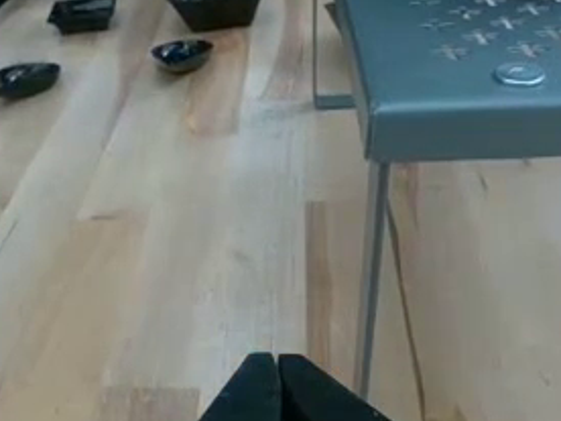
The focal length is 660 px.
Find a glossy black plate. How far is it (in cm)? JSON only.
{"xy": [181, 55], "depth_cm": 52.3}
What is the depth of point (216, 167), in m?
0.410
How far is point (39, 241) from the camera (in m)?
0.367
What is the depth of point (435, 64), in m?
0.129
